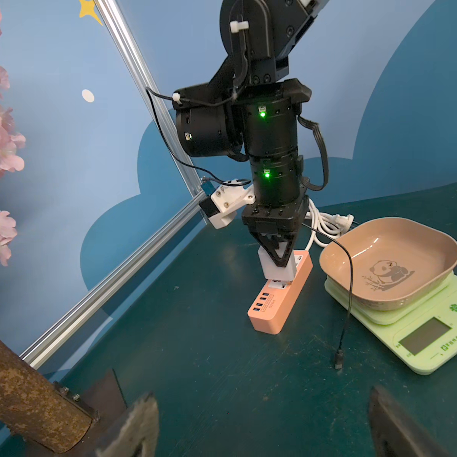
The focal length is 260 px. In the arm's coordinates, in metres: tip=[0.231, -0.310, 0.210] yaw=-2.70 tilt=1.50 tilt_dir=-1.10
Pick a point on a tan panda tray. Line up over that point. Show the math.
Tan panda tray: at (406, 256)
Going straight down, the gripper lands: below the image
Error right in the image ≈ 0.153 m
Error up in the image ≈ 0.236 m
Image right, in the arm's axes = (cos(yaw), sin(yaw)) = (cos(-2.70), sin(-2.70)) = (-0.904, -0.427)
Image up, in the arm's axes = (-sin(yaw), cos(yaw)) = (0.427, -0.904)
Move = error right * image right + error up * image up = 0.153 * (-0.904, -0.427) + 0.236 * (0.427, -0.904) = (-0.038, -0.279) m
Target = tip + move = (0.231, -0.310) + (-0.038, -0.279) = (0.193, -0.589) m
Length of the move = sqrt((-0.038)^2 + (-0.279)^2) = 0.282 m
Lined up already (within 0.02 m)? 0.282 >= 0.02, so no
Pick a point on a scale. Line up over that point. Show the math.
Scale: at (427, 330)
Going straight down, the gripper lands: below the image
Error right in the image ≈ 0.128 m
Error up in the image ≈ 0.141 m
Image right, in the arm's axes = (cos(yaw), sin(yaw)) = (cos(-2.70), sin(-2.70)) = (-0.904, -0.427)
Image up, in the arm's axes = (-sin(yaw), cos(yaw)) = (0.427, -0.904)
Move = error right * image right + error up * image up = 0.128 * (-0.904, -0.427) + 0.141 * (0.427, -0.904) = (-0.056, -0.182) m
Target = tip + move = (0.231, -0.310) + (-0.056, -0.182) = (0.175, -0.492) m
Length of the move = sqrt((-0.056)^2 + (-0.182)^2) = 0.190 m
Lined up already (within 0.02 m)? 0.190 >= 0.02, so no
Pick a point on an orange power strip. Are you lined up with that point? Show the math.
Orange power strip: at (274, 302)
Going straight down, the gripper lands: below the image
Error right in the image ≈ -0.039 m
Error up in the image ≈ 0.229 m
Image right, in the arm's axes = (cos(yaw), sin(yaw)) = (cos(-2.70), sin(-2.70)) = (-0.904, -0.427)
Image up, in the arm's axes = (-sin(yaw), cos(yaw)) = (0.427, -0.904)
Move = error right * image right + error up * image up = -0.039 * (-0.904, -0.427) + 0.229 * (0.427, -0.904) = (0.133, -0.190) m
Target = tip + move = (0.231, -0.310) + (0.133, -0.190) = (0.364, -0.500) m
Length of the move = sqrt(0.133^2 + (-0.190)^2) = 0.232 m
Lined up (within 0.02 m)? 0.232 >= 0.02, so no
